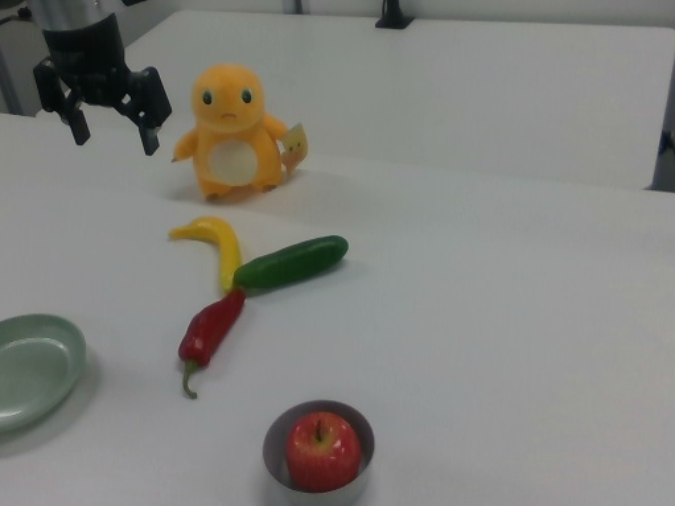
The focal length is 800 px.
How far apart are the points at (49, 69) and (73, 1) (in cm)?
13.3
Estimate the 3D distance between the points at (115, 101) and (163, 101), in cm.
5.0
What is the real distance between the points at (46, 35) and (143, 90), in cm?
11.0
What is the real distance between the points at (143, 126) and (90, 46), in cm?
10.7
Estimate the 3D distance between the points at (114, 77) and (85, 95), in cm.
5.3
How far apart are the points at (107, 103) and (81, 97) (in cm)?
3.3
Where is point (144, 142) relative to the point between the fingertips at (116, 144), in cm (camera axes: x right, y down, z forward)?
3.8, -0.1, -3.6
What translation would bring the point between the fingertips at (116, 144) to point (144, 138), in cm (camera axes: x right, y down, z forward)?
3.9, -0.5, -4.0
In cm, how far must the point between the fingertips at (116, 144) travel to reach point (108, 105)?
6.6
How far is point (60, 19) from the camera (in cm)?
77.3
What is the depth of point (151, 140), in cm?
88.6
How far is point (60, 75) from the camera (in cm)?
86.9
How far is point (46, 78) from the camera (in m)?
0.877
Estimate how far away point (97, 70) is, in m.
0.820
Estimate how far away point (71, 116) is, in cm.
90.8
